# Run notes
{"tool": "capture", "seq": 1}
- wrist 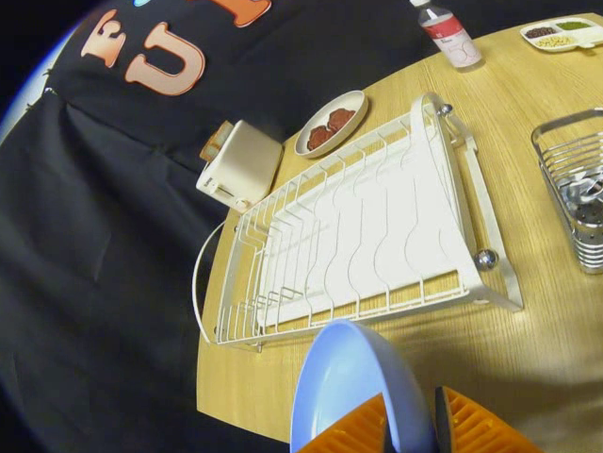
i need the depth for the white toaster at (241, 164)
I'd estimate 26.0 in.

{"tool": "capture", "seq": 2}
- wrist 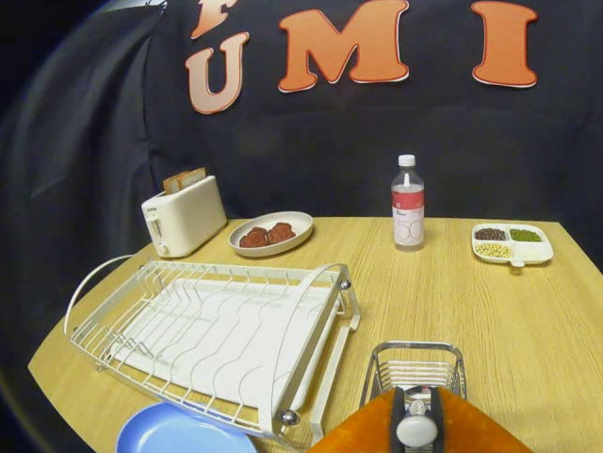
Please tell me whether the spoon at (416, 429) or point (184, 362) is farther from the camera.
Point (184, 362) is more distant.

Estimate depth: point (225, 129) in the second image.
34.2 in or so.

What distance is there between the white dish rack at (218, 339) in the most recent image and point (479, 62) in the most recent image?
roughly 29.7 in

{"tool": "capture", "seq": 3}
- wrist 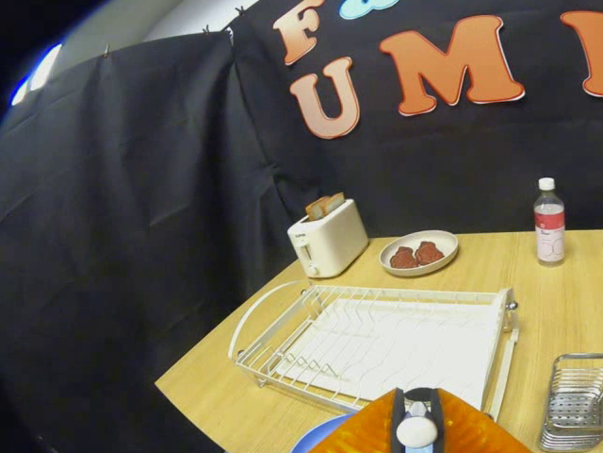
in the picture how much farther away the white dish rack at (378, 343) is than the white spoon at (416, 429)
I'd say 14.4 in.

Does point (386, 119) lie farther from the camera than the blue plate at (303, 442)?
yep

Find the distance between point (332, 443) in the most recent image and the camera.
The camera is 3.2 in from point (332, 443) in the most recent image.

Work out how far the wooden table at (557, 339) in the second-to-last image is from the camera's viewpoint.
It's roughly 9.3 in from the lens.

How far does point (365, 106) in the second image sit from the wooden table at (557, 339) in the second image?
The distance is about 25.7 in.

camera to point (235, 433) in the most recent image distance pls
I'd estimate 14.9 in.

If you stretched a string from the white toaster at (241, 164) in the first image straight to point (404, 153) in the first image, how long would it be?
Estimated: 15.2 in.

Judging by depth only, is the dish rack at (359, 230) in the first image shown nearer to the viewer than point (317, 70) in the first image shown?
yep

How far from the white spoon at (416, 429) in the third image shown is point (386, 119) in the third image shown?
Looks like 33.3 in.

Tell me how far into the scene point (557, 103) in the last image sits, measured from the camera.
Around 17.9 in.

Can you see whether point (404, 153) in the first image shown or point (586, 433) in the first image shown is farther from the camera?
Point (404, 153) in the first image shown is more distant.

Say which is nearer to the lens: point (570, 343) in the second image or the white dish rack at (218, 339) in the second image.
Point (570, 343) in the second image is nearer.

